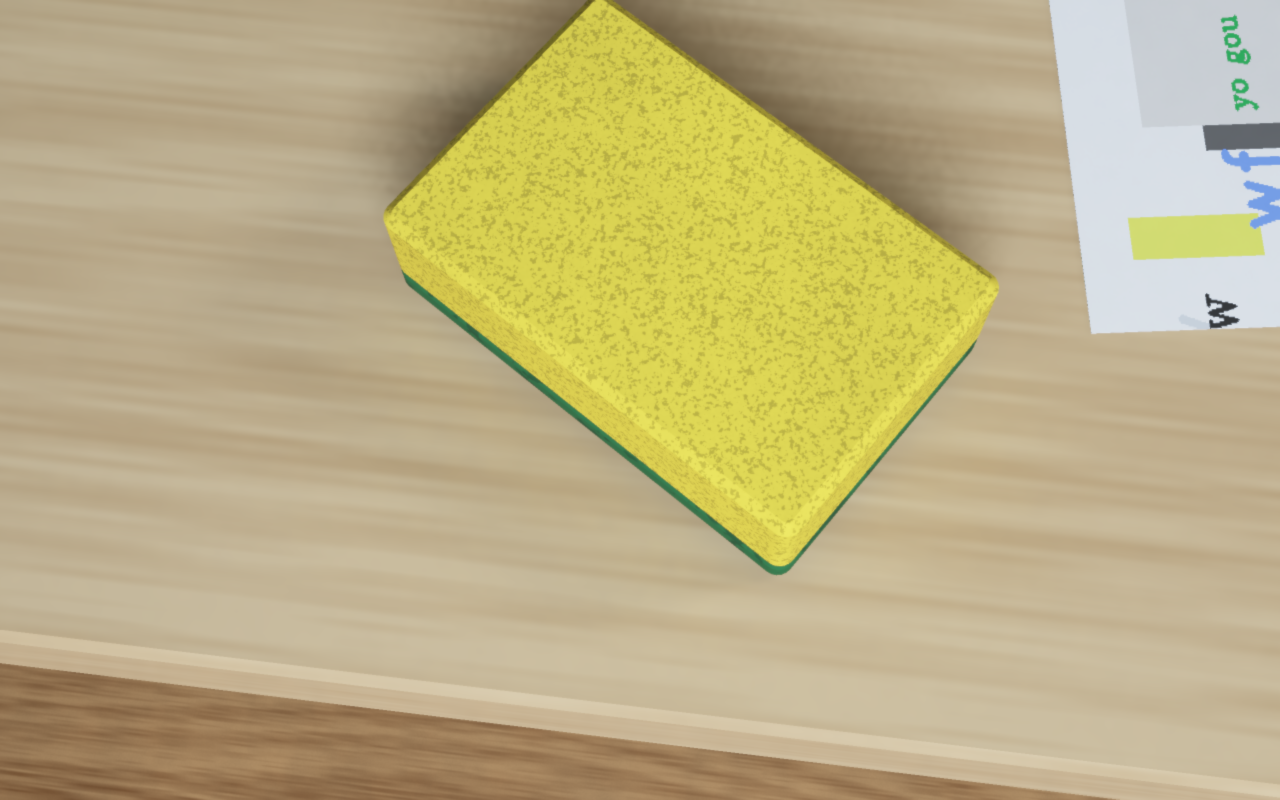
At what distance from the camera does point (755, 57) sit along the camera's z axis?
368 millimetres

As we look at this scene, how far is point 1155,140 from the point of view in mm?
360

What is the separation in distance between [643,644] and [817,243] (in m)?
0.08

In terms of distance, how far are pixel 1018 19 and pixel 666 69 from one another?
0.09 m

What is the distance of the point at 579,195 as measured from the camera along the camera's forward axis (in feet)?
1.06

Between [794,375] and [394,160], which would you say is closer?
[794,375]

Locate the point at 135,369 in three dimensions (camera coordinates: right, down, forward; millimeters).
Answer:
(-99, -6, 347)

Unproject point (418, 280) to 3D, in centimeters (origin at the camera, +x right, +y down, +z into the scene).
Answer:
(-4.3, -2.3, 34.1)

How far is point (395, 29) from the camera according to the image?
1.220ft

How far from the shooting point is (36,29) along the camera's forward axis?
1.225ft

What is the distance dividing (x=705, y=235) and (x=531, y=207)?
3.2 centimetres

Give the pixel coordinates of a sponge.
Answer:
[689, 280]

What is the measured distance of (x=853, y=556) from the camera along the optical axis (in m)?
0.33

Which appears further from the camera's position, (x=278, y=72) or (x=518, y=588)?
(x=278, y=72)

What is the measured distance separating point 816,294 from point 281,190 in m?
0.12

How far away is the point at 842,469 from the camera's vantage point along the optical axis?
307mm

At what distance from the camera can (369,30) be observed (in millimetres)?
372

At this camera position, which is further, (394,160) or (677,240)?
(394,160)
